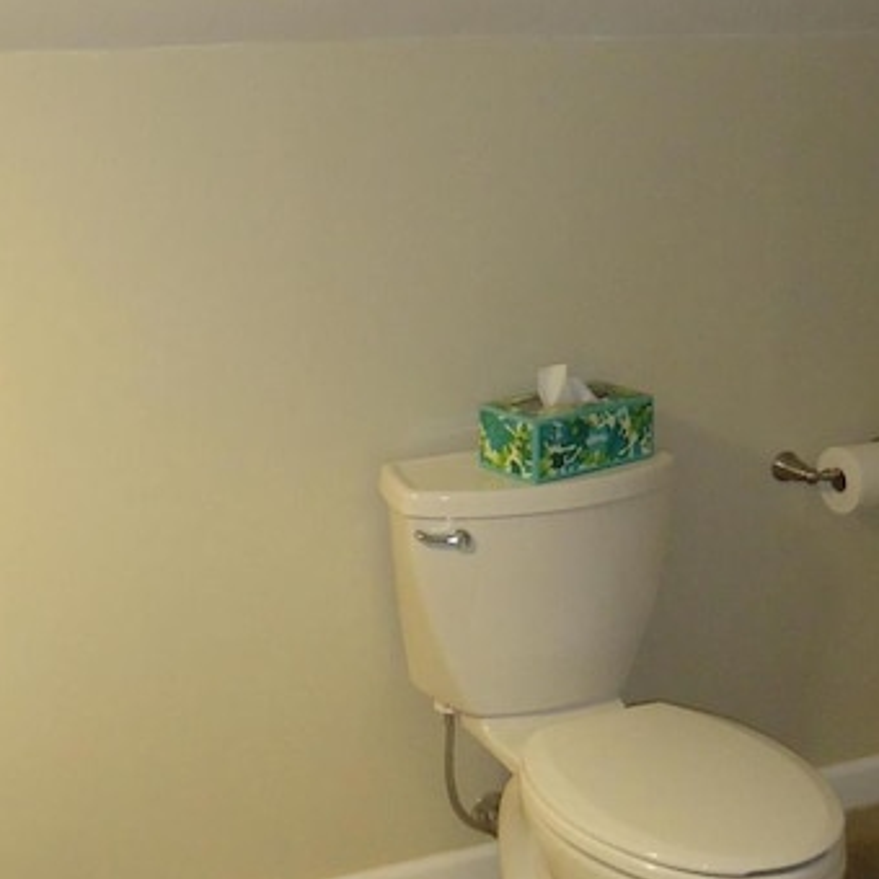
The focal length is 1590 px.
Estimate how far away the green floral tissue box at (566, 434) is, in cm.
227.5
